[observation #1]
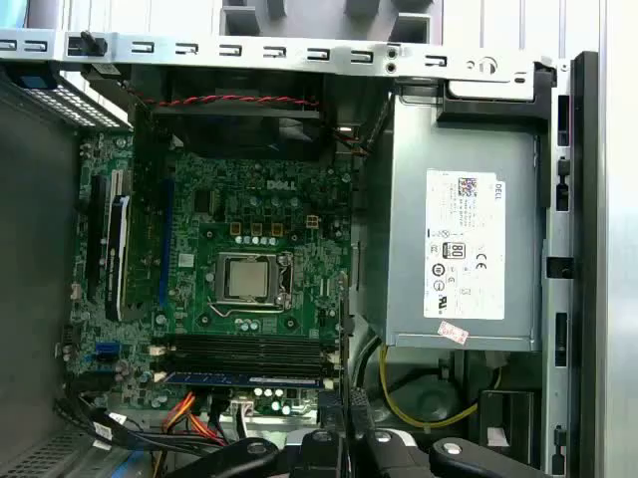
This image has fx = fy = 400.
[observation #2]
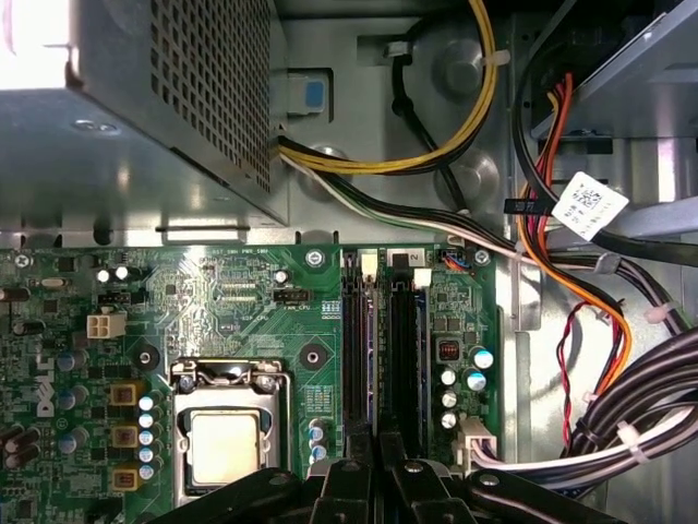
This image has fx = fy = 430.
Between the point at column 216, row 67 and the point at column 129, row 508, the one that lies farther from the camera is the point at column 129, row 508.
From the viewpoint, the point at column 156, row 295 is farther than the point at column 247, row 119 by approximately 6.1 cm.
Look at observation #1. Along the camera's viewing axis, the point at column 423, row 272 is 20.7 cm out.
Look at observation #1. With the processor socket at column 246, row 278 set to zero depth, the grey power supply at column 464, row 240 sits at -13.3 cm.
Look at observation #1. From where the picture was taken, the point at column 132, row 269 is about 28.2 cm away.
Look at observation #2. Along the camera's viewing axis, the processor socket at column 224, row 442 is 18.4 cm out.
